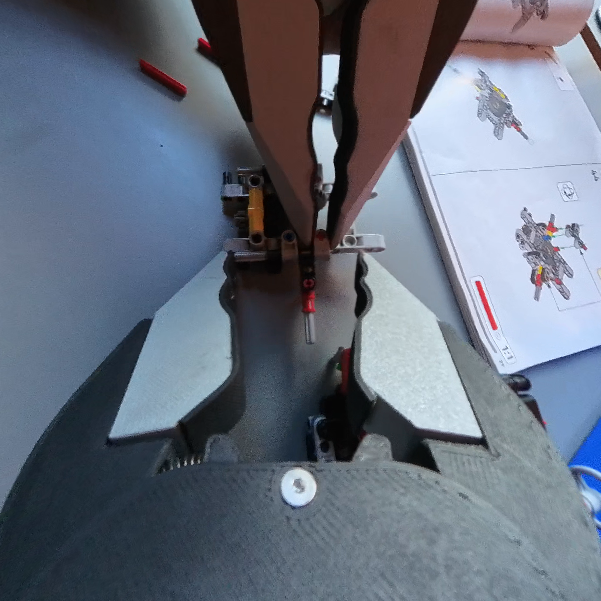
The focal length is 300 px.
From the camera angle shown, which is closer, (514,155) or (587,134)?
(514,155)

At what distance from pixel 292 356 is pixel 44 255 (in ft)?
0.432

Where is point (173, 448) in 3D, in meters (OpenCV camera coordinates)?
(-0.026, 0.030, 0.062)

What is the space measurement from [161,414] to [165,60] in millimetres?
217

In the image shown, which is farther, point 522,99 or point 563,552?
point 522,99

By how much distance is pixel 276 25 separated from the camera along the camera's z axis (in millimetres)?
87

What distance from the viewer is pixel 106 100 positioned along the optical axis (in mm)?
164

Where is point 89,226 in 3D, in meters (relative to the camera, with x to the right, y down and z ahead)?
(-0.108, -0.038, 0.148)

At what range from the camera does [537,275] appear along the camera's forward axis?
7.93 inches

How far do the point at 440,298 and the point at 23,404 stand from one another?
0.714 feet

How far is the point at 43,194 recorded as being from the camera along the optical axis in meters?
0.146

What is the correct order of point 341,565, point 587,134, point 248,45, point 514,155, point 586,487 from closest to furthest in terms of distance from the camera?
point 341,565, point 248,45, point 586,487, point 514,155, point 587,134

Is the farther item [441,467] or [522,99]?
[522,99]

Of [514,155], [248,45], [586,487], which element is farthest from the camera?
[514,155]

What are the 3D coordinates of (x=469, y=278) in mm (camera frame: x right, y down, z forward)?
(107, -14, 189)

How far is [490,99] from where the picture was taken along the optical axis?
0.751ft

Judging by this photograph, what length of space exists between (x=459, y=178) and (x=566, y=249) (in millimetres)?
93

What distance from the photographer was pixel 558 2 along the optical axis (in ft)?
0.741

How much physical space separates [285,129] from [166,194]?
88 mm

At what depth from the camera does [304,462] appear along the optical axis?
0.148m

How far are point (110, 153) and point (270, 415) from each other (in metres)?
0.165

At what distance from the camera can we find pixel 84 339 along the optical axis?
0.452 feet

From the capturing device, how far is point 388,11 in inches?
3.48
